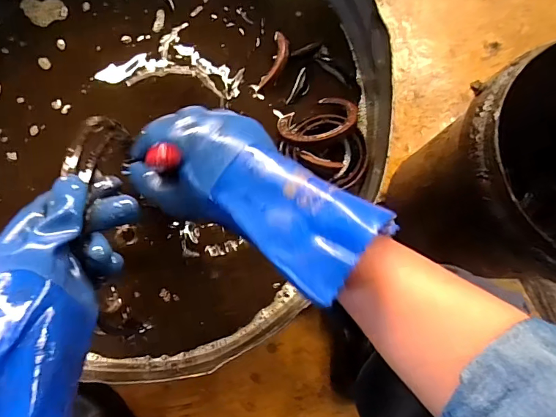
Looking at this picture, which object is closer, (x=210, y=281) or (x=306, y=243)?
(x=306, y=243)

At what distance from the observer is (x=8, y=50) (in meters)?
0.48

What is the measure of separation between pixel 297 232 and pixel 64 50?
15.81 inches

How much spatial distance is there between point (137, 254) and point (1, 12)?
1.175 feet

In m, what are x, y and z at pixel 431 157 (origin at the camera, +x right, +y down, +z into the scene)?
(0.214, -0.073, 0.649)

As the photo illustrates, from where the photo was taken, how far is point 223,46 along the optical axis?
0.52 metres

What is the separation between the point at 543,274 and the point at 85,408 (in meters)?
0.64

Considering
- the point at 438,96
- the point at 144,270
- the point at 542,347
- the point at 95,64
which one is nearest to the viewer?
the point at 542,347

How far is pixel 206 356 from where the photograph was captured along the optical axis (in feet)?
1.43

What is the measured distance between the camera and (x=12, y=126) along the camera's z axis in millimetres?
460

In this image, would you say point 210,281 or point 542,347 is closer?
point 542,347

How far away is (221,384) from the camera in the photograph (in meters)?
0.72

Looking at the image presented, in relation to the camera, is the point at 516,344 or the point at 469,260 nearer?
the point at 516,344

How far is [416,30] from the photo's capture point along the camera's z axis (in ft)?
2.97

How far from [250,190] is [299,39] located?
1.013 feet

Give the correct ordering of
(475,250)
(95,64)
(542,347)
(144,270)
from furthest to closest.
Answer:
(475,250), (95,64), (144,270), (542,347)

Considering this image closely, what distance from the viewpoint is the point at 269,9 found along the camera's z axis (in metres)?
0.54

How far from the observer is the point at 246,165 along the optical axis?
0.987 ft

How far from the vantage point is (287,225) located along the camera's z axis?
28.8 centimetres

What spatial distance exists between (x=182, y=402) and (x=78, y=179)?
0.51 m

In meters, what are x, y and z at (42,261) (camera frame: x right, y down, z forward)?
(-0.161, 0.036, 0.271)

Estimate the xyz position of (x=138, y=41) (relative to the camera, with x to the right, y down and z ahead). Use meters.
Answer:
(-0.173, -0.206, 0.507)

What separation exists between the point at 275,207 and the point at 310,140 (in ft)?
0.62
